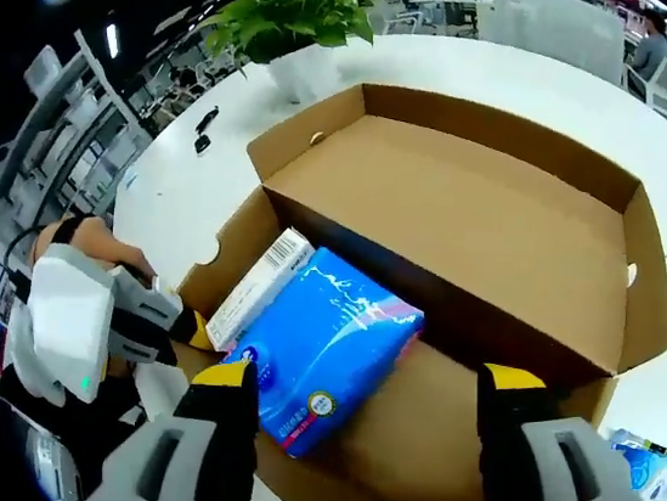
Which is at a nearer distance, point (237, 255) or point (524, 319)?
point (524, 319)

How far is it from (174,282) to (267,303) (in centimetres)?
25.2

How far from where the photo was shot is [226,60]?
3.929m

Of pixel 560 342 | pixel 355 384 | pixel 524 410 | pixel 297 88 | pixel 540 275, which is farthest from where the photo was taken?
pixel 297 88

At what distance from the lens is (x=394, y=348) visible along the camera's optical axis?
0.480 ft

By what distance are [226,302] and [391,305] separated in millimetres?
132

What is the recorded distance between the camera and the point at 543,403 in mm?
55

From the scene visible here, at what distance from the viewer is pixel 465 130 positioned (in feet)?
0.637

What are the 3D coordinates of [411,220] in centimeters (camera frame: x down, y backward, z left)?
(-1.8, -15.1, -4.8)

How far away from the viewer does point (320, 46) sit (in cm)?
39.3

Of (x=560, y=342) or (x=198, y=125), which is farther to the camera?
(x=198, y=125)

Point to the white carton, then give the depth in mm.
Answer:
(256, 286), 191 mm

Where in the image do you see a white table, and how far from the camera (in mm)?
[193,186], 481 mm

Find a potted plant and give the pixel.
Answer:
(303, 16)

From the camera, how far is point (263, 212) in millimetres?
220

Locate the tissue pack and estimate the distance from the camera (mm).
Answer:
(327, 344), 156 mm

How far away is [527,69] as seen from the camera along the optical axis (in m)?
0.351

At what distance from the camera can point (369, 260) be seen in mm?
167

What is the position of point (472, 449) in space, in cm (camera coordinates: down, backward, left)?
(15.2, -12.8, -10.0)

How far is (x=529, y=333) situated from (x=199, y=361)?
230 mm

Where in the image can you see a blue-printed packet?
(637,466)

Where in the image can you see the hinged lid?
(473, 210)

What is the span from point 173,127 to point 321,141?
1.243 m
